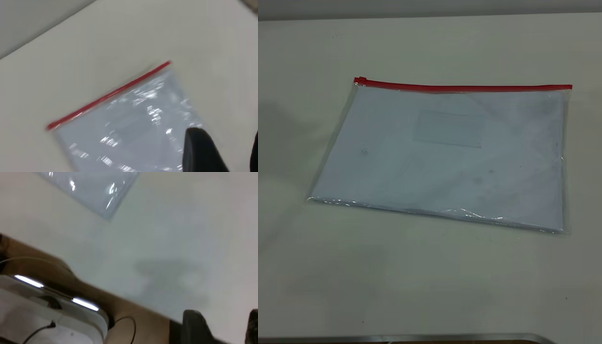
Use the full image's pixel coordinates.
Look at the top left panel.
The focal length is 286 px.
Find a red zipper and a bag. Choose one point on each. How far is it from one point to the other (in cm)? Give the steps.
Red zipper: at (109, 94), depth ~ 63.1 cm
Bag: at (127, 140), depth ~ 60.6 cm
Difference in the image plane ~ 10.4 cm
Depth difference = 63.1 - 60.6 = 2.5 cm
Total distance = sqrt(difference in the image plane**2 + depth difference**2) = sqrt(10.4**2 + 2.5**2) = 10.7 cm
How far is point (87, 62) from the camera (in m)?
0.65
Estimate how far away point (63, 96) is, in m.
0.61
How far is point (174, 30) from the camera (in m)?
0.73
